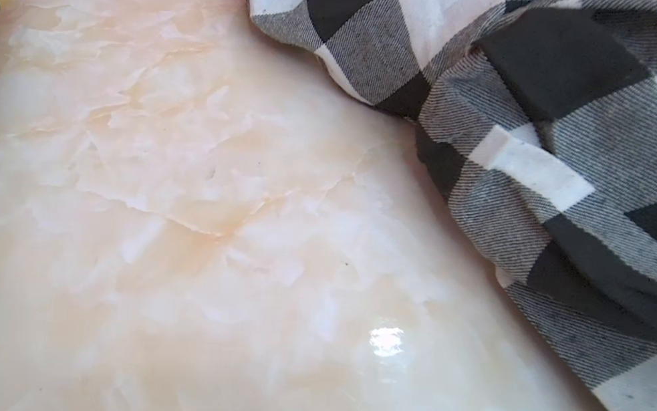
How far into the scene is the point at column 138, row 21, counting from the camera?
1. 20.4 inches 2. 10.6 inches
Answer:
2.
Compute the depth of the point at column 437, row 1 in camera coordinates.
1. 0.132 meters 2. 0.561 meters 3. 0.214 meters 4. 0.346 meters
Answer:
3.
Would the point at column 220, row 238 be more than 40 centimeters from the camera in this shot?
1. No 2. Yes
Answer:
1.
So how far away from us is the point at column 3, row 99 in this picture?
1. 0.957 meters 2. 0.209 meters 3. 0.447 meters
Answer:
2.
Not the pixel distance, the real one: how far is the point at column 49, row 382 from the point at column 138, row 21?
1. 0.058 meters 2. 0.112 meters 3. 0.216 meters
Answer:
3.
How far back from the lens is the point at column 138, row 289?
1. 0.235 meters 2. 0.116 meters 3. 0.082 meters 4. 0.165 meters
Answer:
4.
